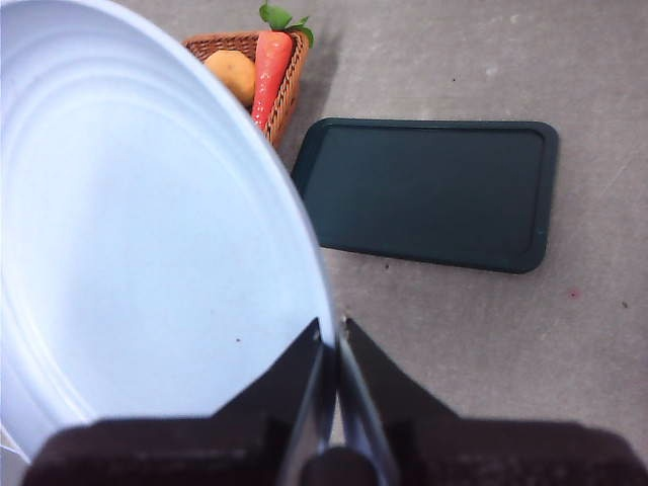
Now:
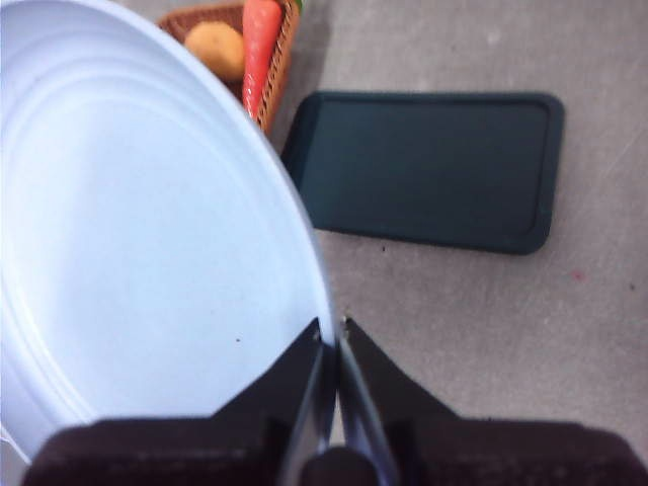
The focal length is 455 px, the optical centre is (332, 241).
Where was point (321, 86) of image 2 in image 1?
[328, 113]
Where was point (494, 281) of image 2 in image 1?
[493, 299]
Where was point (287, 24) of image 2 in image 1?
[296, 57]
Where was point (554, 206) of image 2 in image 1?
[549, 227]
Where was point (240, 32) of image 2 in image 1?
[253, 62]
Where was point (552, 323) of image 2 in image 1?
[549, 339]
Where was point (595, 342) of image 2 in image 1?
[590, 358]
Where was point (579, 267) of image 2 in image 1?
[574, 286]
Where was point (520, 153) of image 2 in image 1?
[517, 178]
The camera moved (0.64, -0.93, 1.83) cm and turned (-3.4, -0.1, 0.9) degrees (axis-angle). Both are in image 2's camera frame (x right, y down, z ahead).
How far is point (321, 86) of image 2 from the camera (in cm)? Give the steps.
In image 1: (328, 113)
Lens distortion: small
Without the rotation = (328, 113) rotated by (3.4, 0.1, -0.9) degrees = (326, 83)
Disparity in x = 326 - 321 = 5 px, too small to triangulate
Depth: about 52.2 cm
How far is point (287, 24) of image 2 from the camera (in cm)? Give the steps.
In image 1: (296, 57)
Lens distortion: small
Without the rotation = (296, 57) rotated by (3.4, 0.1, -0.9) degrees = (293, 25)
Disparity in x = 293 - 287 = 6 px, too small to triangulate
Depth: about 48.8 cm
